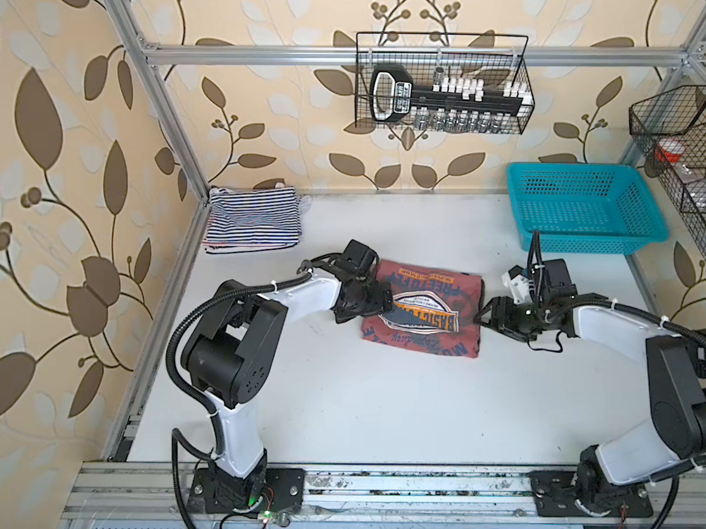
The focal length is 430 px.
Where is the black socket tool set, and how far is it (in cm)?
(444, 104), 86.3 cm
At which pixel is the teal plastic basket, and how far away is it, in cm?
(586, 209), 119.3 cm
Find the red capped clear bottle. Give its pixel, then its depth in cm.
(694, 186), 71.6 cm
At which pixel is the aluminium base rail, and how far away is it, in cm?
(96, 491), 77.0 cm
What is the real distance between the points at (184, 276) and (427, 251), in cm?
62.0
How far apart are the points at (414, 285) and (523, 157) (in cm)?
47.7
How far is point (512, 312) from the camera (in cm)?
84.0
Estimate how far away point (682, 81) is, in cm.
95.2
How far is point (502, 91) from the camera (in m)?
0.836
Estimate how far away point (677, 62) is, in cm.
93.5
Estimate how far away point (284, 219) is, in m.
1.107
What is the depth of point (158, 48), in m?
0.928
